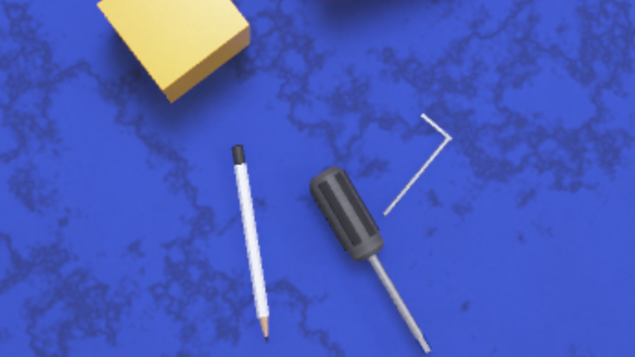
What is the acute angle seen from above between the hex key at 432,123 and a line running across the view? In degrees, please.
50

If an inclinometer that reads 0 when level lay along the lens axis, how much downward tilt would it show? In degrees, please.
86

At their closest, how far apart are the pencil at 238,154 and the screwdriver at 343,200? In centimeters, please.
3.5

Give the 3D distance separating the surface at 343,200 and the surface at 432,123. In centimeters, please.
7.5

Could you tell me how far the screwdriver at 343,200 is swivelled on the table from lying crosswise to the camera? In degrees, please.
59

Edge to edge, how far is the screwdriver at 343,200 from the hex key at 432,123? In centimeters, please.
1.0

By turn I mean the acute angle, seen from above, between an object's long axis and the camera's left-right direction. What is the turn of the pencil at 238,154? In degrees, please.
81

